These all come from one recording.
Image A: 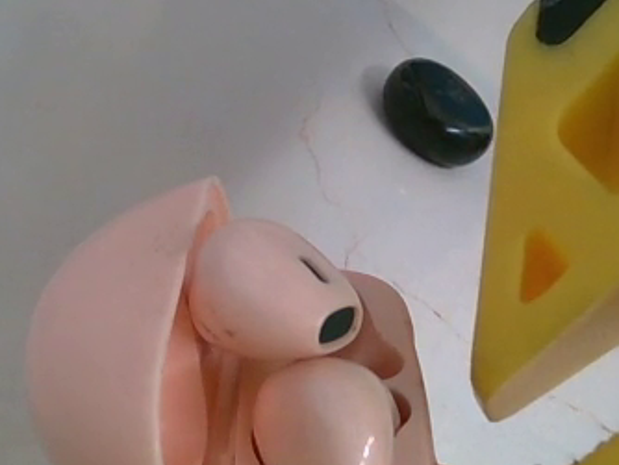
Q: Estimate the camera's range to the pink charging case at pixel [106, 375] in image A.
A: Roughly 5.9cm.
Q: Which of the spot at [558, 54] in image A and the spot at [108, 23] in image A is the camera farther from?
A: The spot at [108, 23] in image A.
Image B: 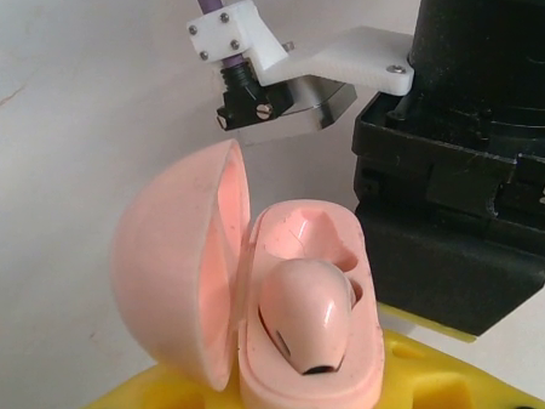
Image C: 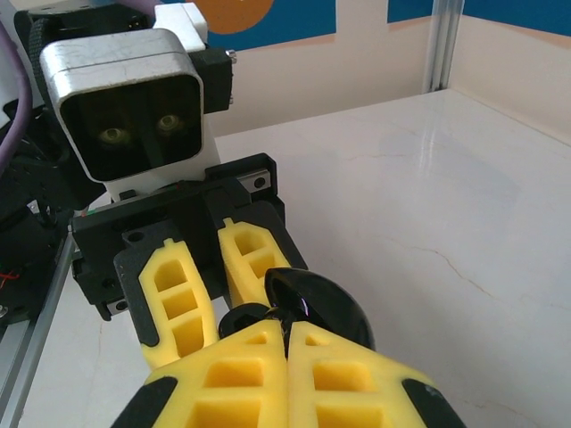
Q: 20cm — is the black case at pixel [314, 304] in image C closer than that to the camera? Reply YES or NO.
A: YES.
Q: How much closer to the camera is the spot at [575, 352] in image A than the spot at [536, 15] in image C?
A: 47.8cm.
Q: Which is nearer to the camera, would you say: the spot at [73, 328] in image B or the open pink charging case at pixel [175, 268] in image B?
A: The open pink charging case at pixel [175, 268] in image B.
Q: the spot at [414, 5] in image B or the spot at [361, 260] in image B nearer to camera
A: The spot at [361, 260] in image B.
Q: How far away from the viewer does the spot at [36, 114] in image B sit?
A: Roughly 25.4cm.
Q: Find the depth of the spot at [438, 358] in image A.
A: Roughly 21.9cm.
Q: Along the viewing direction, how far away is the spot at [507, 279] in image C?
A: Roughly 34.0cm.
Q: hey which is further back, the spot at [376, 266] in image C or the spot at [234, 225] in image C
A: The spot at [376, 266] in image C.
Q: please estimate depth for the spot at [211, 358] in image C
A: Roughly 7.0cm.
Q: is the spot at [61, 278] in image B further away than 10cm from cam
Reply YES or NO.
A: YES.
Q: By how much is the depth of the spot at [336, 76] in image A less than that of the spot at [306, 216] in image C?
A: 16.0cm.
